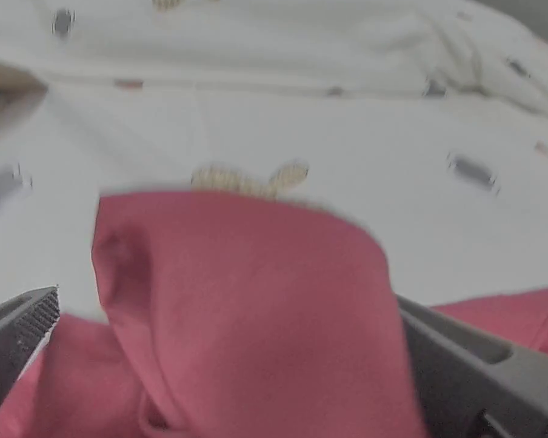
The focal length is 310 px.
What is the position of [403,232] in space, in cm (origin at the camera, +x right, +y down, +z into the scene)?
(7.3, 0.9, 17.9)

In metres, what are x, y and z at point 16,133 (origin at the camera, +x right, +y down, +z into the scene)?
(-0.187, -0.054, 0.175)

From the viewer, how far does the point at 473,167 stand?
0.240 m

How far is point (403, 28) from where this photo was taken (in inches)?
12.14

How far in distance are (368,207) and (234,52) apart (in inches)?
8.05

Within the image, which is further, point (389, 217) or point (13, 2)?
point (13, 2)

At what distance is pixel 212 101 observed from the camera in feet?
0.837

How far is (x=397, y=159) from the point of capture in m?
0.232

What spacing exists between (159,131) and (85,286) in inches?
5.21

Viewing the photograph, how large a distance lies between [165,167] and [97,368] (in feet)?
0.394

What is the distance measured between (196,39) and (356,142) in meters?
0.188

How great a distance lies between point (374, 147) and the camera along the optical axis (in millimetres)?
239

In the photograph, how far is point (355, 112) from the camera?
27.8cm

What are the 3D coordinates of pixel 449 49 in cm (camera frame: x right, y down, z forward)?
(22.1, -18.5, 32.6)

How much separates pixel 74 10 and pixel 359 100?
35.0 cm

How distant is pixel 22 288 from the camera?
105mm

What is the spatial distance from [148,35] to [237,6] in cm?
10.2

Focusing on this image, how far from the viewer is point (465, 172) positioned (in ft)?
0.766

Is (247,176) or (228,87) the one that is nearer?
(247,176)

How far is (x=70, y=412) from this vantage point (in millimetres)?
82

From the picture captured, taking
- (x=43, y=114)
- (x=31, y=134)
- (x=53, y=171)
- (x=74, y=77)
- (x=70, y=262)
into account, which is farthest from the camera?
(x=74, y=77)

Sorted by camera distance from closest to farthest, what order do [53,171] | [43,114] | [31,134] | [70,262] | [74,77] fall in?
[70,262] < [53,171] < [31,134] < [43,114] < [74,77]

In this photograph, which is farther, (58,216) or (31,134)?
(31,134)
